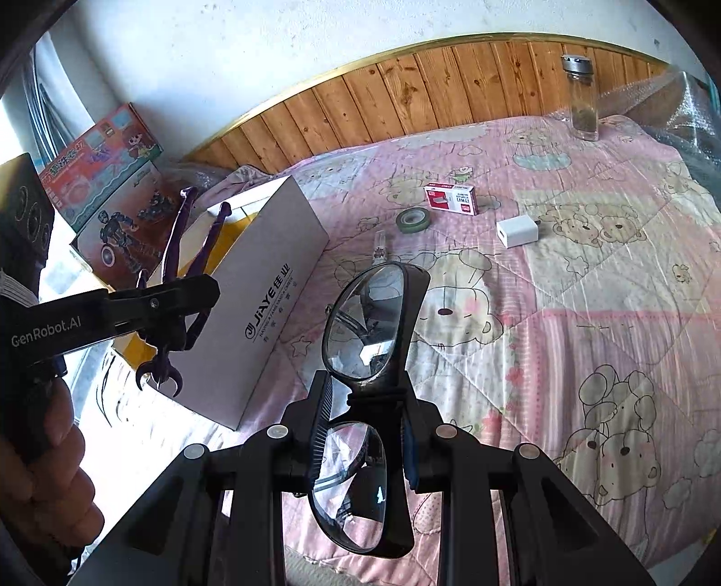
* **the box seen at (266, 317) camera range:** 30.8 centimeters
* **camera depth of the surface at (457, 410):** 19.6 centimeters
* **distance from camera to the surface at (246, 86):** 58.5 centimeters
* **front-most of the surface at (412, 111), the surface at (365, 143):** the surface at (412, 111)
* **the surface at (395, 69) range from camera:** 49.8 centimeters
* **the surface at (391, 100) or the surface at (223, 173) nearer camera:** the surface at (391, 100)
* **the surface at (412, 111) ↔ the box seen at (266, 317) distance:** 59.8 centimeters
